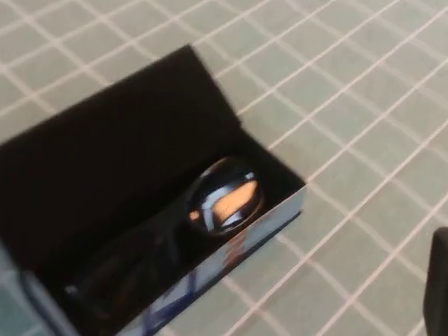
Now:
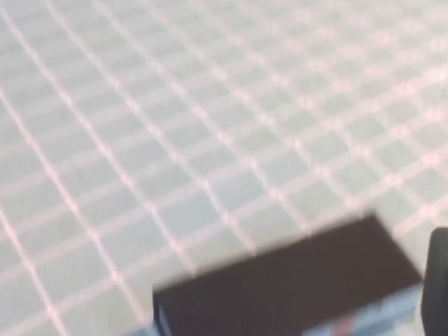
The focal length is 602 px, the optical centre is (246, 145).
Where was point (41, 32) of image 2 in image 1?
out of view
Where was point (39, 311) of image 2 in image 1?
out of view
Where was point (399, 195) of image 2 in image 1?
[276, 99]
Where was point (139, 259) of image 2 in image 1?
out of view
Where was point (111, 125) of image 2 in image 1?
out of view
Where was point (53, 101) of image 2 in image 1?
out of view
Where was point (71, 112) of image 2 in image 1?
out of view
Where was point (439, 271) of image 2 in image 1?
on the gripper
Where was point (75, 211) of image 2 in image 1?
out of view
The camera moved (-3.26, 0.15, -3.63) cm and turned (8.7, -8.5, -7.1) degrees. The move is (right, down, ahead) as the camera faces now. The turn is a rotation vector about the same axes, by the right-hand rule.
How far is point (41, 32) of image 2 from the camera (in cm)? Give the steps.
In image 1: out of view, so can't triangulate
Estimated depth ≈ 63.1 cm
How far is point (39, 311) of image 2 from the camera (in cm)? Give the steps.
In image 1: out of view, so can't triangulate
Estimated depth ≈ 40.4 cm
